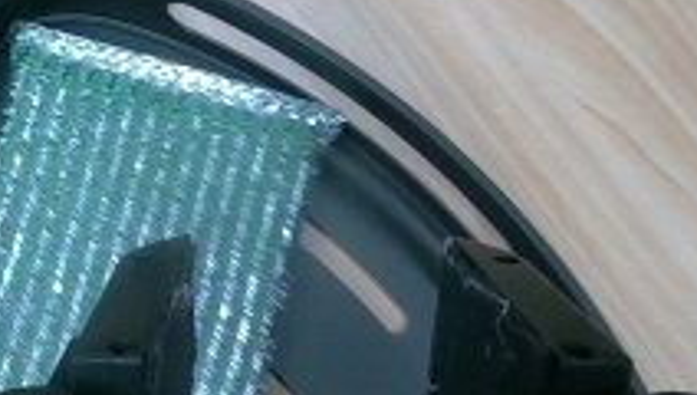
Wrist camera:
Query: The spot at x=442, y=238 and the spot at x=333, y=126: distance (meters)?
Result: 0.05
Query: How much farther off is the spot at x=596, y=258 than the spot at x=281, y=133 (meters)?
Result: 0.03
Query: What's the depth of the spot at x=442, y=238 in this frame (meters)?
Result: 0.22
Query: What's farther from the viewpoint: the spot at x=333, y=126 or the spot at x=583, y=83?
Result: spot at x=583, y=83
Query: How far back from the lens is the spot at x=580, y=251 (meters)?
Result: 0.23
Query: Work out how far the spot at x=261, y=251 is from the camera's viewpoint. Answer in meters.
Result: 0.19
